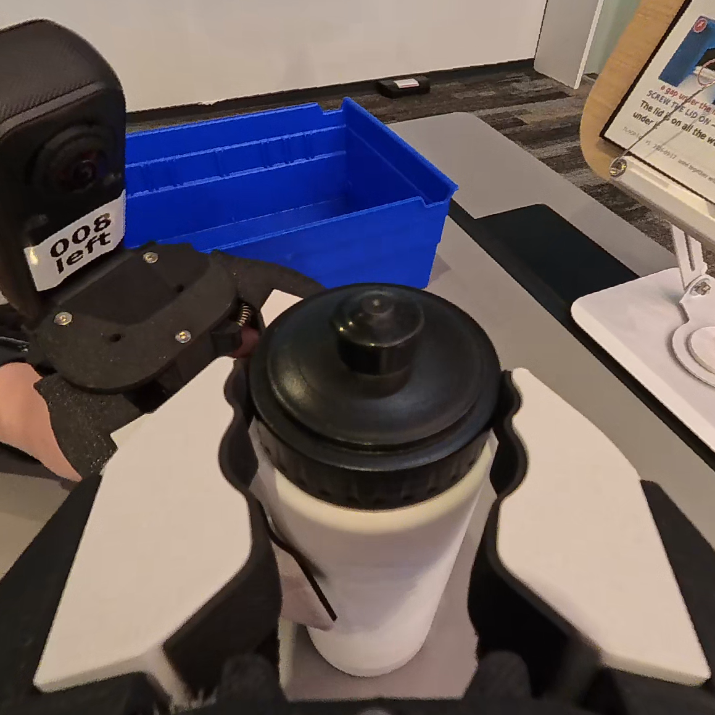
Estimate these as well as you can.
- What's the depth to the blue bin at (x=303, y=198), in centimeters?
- 57.5 centimeters or so.
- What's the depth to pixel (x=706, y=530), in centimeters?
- 29.9 centimeters or so.
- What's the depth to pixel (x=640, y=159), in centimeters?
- 34.5 centimeters or so.
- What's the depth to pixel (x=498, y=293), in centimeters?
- 47.3 centimeters or so.
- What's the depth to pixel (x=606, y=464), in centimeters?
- 8.9 centimeters or so.
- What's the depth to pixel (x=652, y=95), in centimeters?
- 33.9 centimeters or so.
